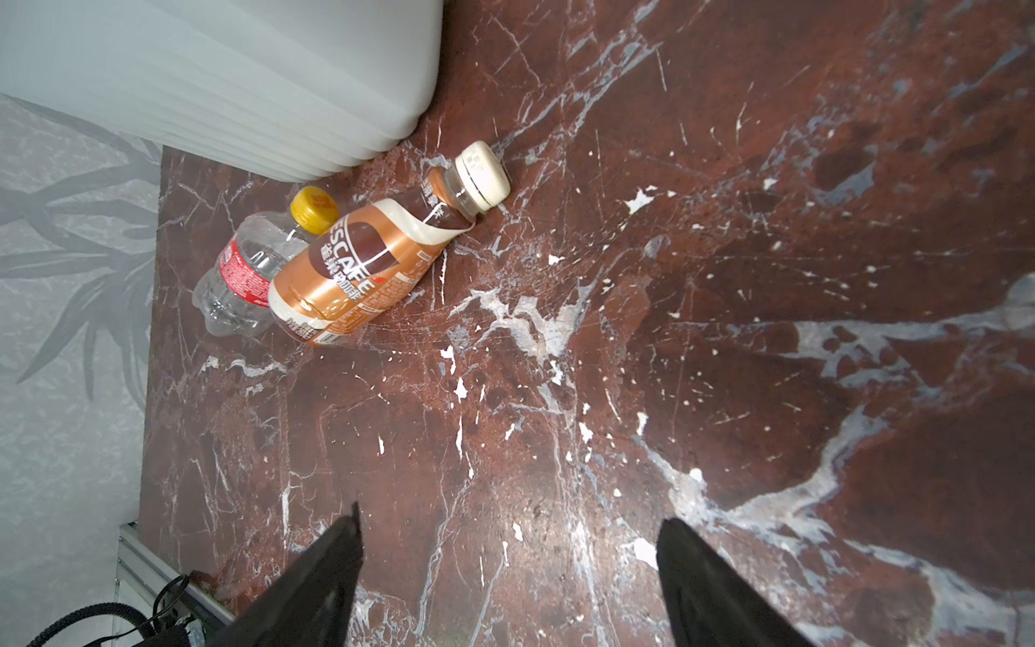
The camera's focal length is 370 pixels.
[request] Tell me the actual length of the brown-labelled bottle seen at <364, 263>. A rough figure will do.
[reply] About 16cm
